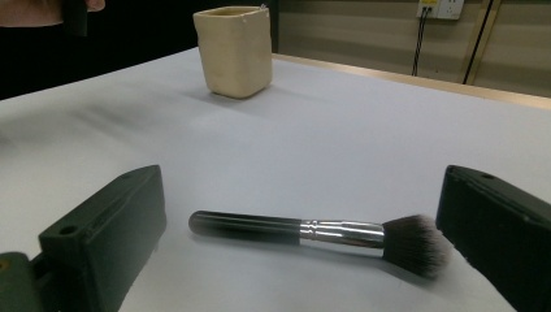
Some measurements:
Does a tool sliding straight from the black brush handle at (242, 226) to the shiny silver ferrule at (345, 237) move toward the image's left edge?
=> no
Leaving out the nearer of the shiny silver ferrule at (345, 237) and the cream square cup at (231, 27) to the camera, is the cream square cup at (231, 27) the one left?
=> yes
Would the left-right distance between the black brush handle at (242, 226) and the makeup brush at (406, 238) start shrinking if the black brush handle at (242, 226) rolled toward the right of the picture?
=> yes
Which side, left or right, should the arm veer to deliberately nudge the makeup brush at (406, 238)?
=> right
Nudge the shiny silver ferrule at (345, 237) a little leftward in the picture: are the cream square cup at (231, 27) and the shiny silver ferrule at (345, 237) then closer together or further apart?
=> closer together
